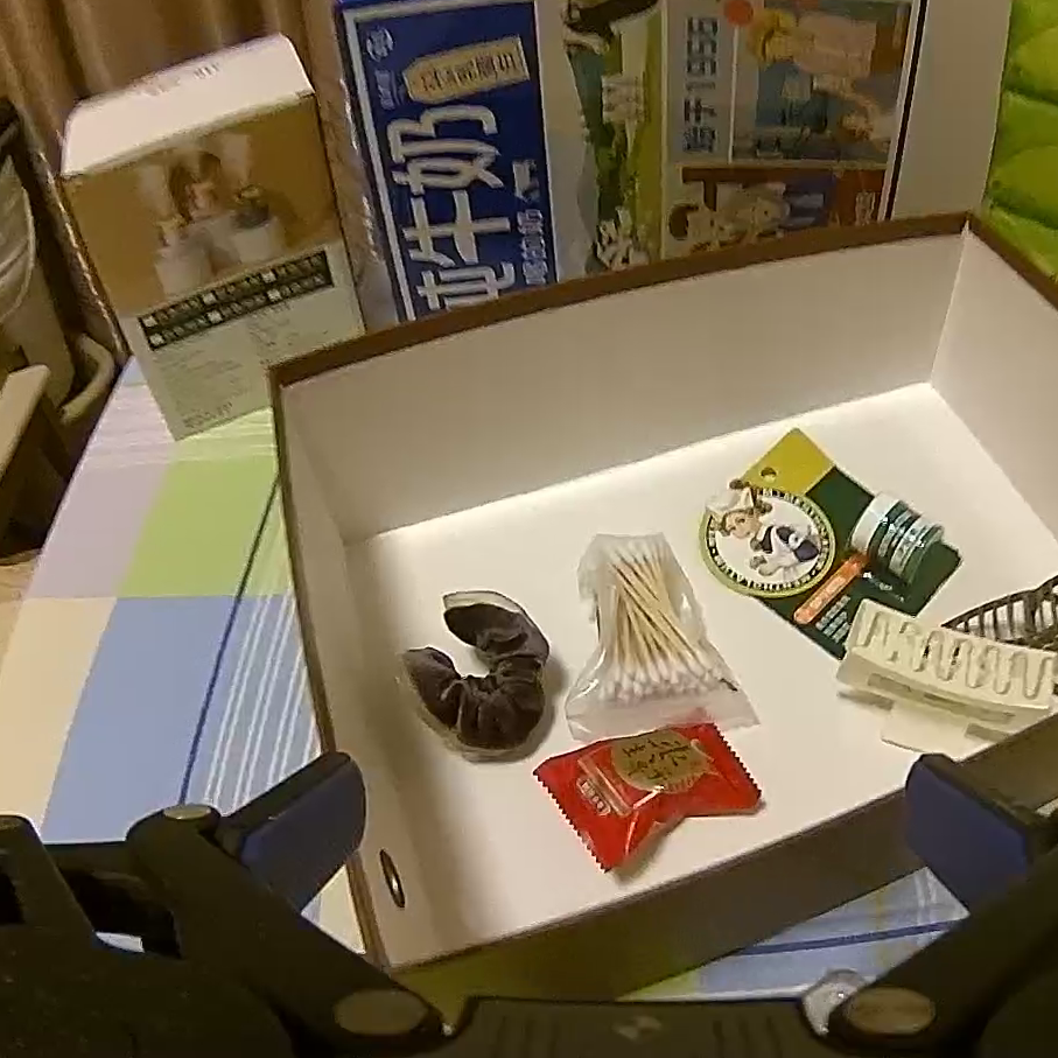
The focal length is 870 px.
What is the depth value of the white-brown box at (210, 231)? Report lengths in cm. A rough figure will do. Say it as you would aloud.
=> Thirty-eight centimetres.
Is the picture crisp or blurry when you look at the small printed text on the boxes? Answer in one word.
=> Blurry
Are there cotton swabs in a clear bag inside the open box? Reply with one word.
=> Yes
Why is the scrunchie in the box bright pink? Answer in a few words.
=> It's dark brown or grey, not pink.
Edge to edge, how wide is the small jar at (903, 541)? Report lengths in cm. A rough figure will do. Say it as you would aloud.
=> Three centimetres.
